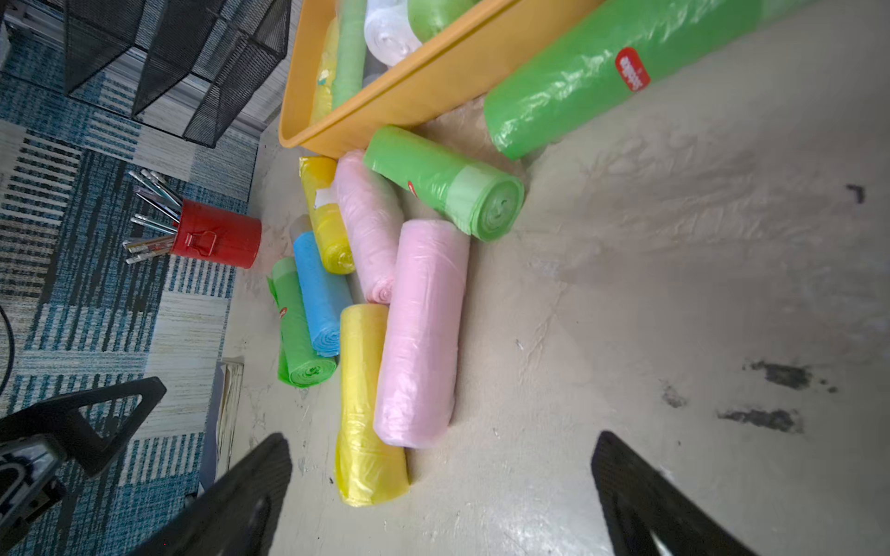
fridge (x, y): no fridge visible
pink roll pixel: [419, 333]
